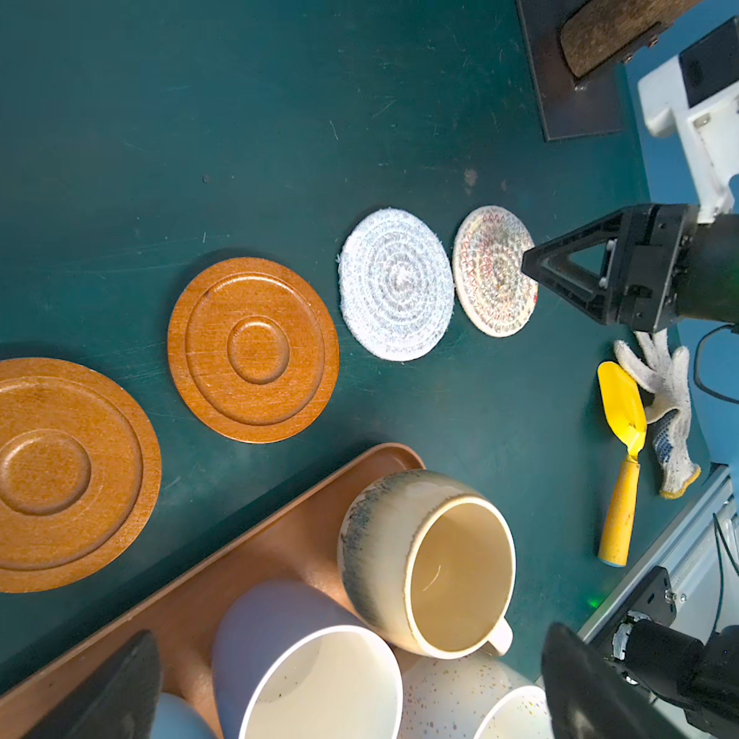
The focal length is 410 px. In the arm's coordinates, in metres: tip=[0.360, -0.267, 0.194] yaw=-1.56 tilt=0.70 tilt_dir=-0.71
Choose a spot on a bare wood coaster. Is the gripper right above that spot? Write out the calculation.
Bare wood coaster: pixel (252, 332)
Spot straight below the gripper: (209, 482)
Error right in the image: about 0.023 m
Error up in the image: about 0.087 m
Image right, in the arm's axes = (cos(yaw), sin(yaw)) = (cos(-1.56), sin(-1.56)) = (0.011, -1.000)
Image up, in the arm's axes = (-sin(yaw), cos(yaw)) = (1.000, 0.011)
Move = error right * image right + error up * image up = 0.023 * (0.011, -1.000) + 0.087 * (1.000, 0.011) = (0.087, -0.022) m
New position = tip + move = (0.360, -0.267) + (0.087, -0.022) = (0.447, -0.289) m
Distance to move = sqrt(0.087^2 + (-0.022)^2) = 0.090 m
Lined up (within 0.02 m)? 0.090 >= 0.02, so no
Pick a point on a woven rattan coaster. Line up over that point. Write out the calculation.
Woven rattan coaster: pixel (498, 294)
Spot straight below the gripper: (209, 482)
Error right in the image: about 0.240 m
Error up in the image: about 0.133 m
Image right, in the arm's axes = (cos(yaw), sin(yaw)) = (cos(-1.56), sin(-1.56)) = (0.011, -1.000)
Image up, in the arm's axes = (-sin(yaw), cos(yaw)) = (1.000, 0.011)
Move = error right * image right + error up * image up = 0.240 * (0.011, -1.000) + 0.133 * (1.000, 0.011) = (0.136, -0.239) m
New position = tip + move = (0.360, -0.267) + (0.136, -0.239) = (0.496, -0.506) m
Distance to move = sqrt(0.136^2 + (-0.239)^2) = 0.275 m
Already lined up (within 0.02 m)? 0.275 >= 0.02, so no
